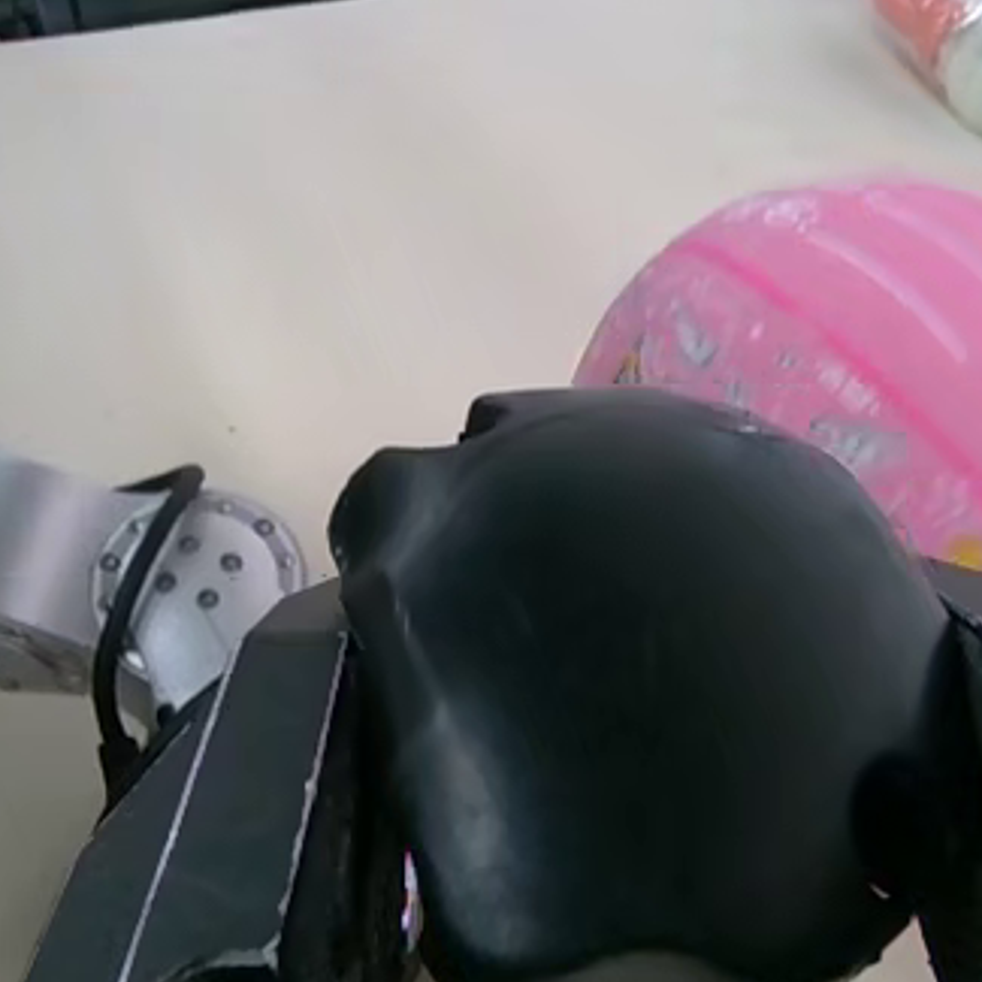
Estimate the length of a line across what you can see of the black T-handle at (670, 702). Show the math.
Real span ≈ 3.7 cm
Opposite edges: (372, 745), (944, 663)
Span in the image = √((944 - 372)² + (745 - 663)²) = 578 px
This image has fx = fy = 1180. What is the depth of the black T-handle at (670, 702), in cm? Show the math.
Distance = focal length · real span / span in the image = 1180 · 3.7 / 578 = 7.6 cm
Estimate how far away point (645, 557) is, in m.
0.07
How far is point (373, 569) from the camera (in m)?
0.08
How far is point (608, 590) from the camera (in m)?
0.07
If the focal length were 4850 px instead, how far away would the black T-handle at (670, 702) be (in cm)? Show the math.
Distance = focal length · real span / span in the image = 4850 · 3.7 / 578 = 31.0 cm
